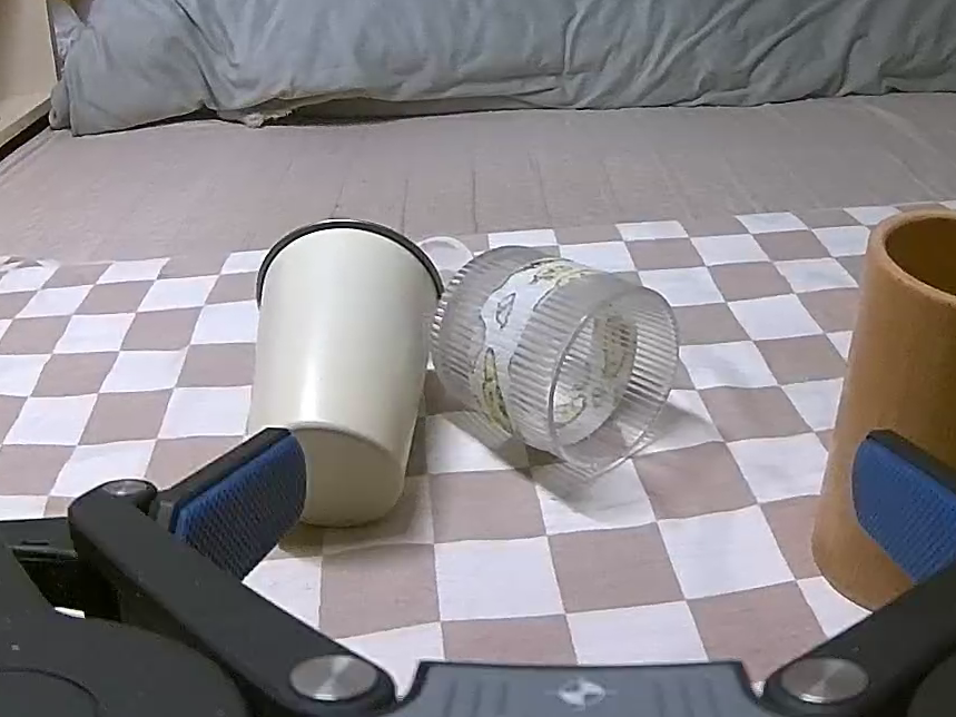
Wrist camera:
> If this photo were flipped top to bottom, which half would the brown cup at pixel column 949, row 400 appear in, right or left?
right
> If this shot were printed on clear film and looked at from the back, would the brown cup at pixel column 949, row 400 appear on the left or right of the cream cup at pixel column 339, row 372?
left
